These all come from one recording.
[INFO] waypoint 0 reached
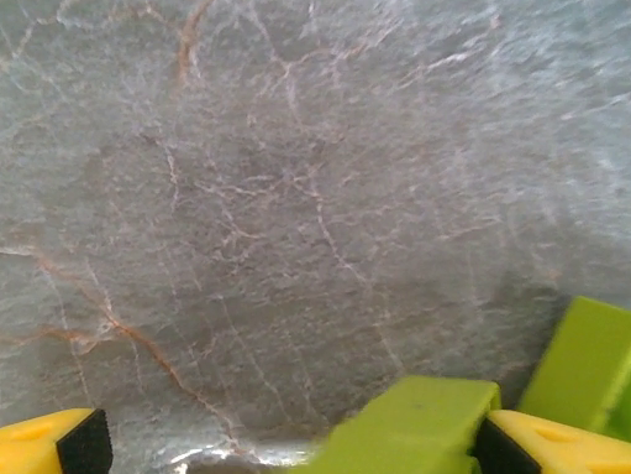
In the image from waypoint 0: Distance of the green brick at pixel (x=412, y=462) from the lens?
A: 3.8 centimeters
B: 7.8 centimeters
B
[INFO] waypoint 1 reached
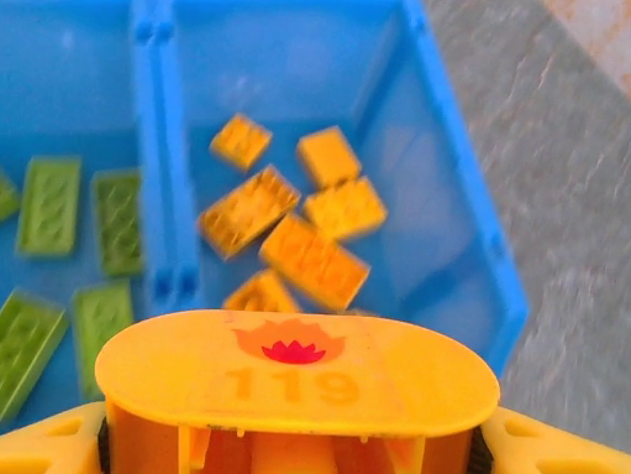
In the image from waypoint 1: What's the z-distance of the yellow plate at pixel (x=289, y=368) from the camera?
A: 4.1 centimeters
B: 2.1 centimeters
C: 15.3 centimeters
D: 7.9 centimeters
D
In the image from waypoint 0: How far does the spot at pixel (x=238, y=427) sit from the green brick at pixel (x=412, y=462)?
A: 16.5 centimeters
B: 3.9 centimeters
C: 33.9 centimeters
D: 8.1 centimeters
B
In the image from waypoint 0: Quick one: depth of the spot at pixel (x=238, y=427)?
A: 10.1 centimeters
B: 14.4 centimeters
A
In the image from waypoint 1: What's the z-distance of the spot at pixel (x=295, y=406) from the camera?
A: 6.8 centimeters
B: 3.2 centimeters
A
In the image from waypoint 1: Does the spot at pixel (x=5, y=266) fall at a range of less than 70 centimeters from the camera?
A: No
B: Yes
B
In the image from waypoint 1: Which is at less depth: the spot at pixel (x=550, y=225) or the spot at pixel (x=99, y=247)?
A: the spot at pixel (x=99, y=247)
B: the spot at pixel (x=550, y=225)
A
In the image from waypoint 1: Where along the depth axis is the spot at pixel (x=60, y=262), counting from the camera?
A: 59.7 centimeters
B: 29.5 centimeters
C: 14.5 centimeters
B
